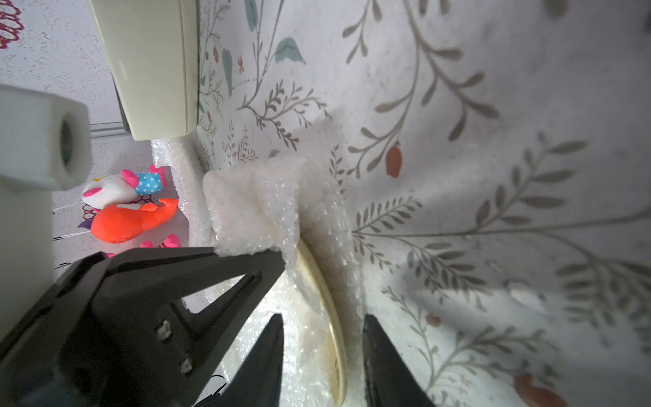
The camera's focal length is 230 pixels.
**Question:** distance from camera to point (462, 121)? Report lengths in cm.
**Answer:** Roughly 6.4 cm

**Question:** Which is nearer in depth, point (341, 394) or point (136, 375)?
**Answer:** Point (136, 375)

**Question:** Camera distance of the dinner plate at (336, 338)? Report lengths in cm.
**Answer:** Roughly 12.6 cm

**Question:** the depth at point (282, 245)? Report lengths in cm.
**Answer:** Roughly 13.3 cm

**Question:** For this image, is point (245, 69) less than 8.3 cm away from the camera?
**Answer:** Nope

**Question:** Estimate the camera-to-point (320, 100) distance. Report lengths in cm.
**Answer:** Roughly 10.7 cm

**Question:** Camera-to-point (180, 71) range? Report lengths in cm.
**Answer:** Roughly 21.8 cm

